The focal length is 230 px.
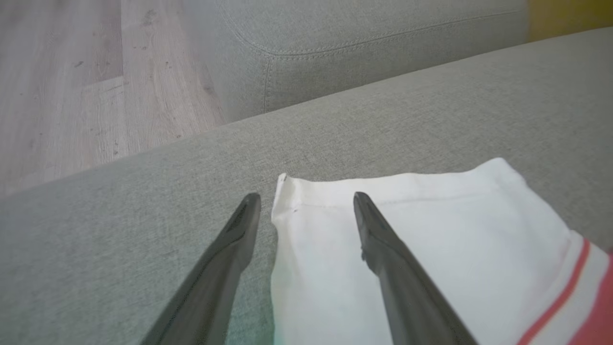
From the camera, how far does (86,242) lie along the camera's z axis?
120 millimetres

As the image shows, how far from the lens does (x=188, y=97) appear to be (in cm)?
70.7

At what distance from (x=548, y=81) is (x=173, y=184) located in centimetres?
32.1

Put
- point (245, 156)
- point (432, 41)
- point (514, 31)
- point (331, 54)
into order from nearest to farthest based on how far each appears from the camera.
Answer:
point (245, 156) < point (331, 54) < point (432, 41) < point (514, 31)

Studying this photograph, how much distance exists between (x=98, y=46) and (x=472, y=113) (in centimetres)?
120.8

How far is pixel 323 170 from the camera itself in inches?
5.63

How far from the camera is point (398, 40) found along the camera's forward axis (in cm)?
31.2

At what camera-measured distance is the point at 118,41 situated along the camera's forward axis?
0.847m

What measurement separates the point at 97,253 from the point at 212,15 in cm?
37.2

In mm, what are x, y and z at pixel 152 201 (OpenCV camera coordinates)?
(-89, 11, 134)

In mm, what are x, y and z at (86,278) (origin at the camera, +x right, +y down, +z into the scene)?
(-107, 47, 109)

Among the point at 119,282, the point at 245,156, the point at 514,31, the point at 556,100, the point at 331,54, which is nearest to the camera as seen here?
the point at 119,282

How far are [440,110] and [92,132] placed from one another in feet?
2.719

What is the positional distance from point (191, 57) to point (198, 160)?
854mm

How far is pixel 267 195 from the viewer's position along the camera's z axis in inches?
5.26

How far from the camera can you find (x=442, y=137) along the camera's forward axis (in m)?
0.157

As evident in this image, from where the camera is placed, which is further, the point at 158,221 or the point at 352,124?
the point at 352,124

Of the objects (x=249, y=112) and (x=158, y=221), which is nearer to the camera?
(x=158, y=221)

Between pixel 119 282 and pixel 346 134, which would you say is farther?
pixel 346 134

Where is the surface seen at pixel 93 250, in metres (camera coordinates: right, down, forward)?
(-0.110, 0.036, 0.117)

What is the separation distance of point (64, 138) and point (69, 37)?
1.941 feet

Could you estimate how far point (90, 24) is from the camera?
91.1 cm

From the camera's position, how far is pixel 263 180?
14.0 centimetres
